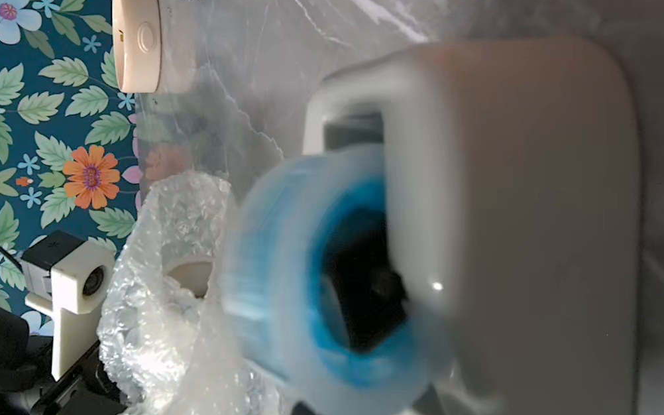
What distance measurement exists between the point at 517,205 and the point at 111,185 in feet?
2.74

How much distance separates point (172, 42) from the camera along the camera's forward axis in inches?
17.29

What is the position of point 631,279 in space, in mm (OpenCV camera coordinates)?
(59, 13, 94)

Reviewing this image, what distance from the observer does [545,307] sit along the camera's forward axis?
0.09m

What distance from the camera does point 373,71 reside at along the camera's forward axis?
8.5 cm

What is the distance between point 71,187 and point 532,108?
0.84 m

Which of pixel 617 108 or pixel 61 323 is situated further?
pixel 61 323

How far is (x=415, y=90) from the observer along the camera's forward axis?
3.04 inches

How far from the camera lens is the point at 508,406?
0.276 feet

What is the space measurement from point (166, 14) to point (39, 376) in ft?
1.11

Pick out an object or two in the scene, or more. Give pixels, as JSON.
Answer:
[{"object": "blue tape roll", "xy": [283, 266]}, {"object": "vase", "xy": [193, 275]}]

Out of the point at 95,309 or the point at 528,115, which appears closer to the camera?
the point at 528,115

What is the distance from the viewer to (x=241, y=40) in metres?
0.27

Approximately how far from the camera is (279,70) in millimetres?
230

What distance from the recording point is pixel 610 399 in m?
0.10

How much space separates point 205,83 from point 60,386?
22.6 cm

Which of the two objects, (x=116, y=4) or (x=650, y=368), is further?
(x=116, y=4)

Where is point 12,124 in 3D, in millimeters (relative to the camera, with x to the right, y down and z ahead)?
(-529, -129, 693)
